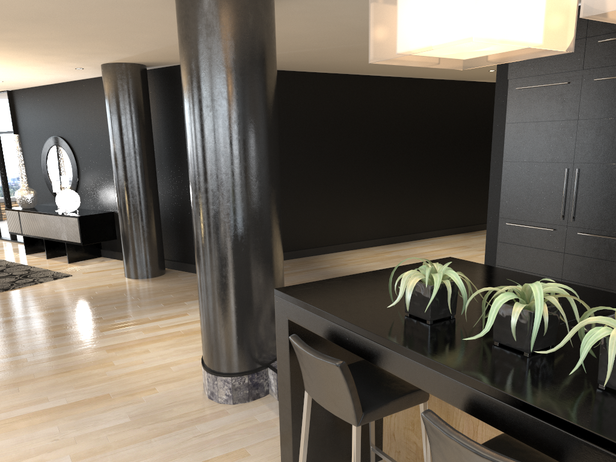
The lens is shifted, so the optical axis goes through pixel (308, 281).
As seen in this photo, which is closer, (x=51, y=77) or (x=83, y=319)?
(x=83, y=319)

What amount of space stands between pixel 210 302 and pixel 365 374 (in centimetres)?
151

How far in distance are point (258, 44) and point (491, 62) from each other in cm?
155

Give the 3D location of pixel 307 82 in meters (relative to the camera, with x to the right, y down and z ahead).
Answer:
(-0.01, -2.91, 7.74)

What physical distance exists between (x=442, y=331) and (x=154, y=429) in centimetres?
219

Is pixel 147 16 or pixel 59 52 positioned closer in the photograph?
pixel 147 16

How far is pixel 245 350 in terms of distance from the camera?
3.60 metres

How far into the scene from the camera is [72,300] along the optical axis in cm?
626

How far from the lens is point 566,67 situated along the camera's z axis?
4.32m

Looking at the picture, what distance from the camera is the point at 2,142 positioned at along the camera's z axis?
9802mm

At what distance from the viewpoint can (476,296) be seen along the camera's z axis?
2330mm

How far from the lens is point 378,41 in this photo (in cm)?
209

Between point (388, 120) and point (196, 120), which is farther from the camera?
point (388, 120)

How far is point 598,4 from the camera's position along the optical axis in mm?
1370

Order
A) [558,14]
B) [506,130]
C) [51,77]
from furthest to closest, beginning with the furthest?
[51,77]
[506,130]
[558,14]

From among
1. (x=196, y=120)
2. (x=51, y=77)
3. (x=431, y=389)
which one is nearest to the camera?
(x=431, y=389)

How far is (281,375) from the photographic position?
260 cm

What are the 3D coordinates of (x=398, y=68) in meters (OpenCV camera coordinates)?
(1.29, -3.05, 7.59)

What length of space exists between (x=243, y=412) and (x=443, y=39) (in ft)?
8.50

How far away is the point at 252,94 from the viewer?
328cm

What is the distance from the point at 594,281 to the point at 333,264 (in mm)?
3945

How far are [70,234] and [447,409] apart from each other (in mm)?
7119

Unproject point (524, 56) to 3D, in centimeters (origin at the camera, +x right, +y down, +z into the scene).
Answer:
(88, -91, 215)
